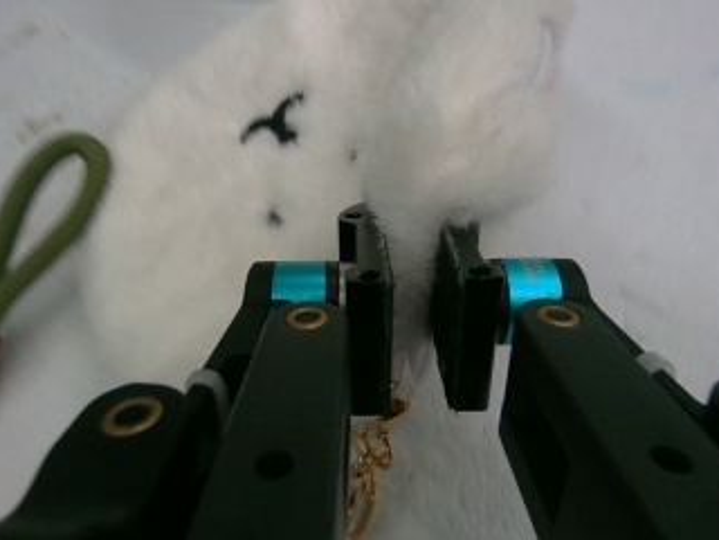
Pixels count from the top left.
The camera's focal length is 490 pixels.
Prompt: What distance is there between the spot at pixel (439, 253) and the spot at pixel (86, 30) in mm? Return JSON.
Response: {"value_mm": 206}

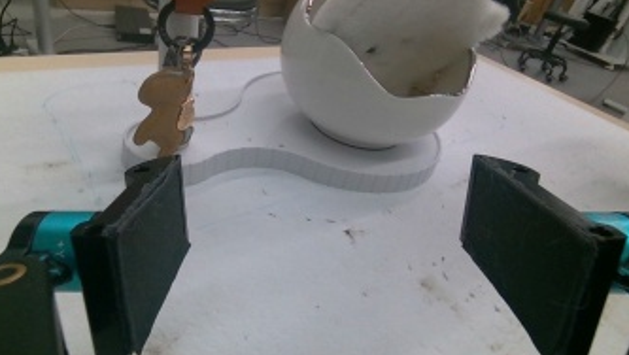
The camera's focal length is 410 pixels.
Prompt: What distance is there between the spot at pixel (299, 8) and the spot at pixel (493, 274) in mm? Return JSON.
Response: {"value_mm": 232}

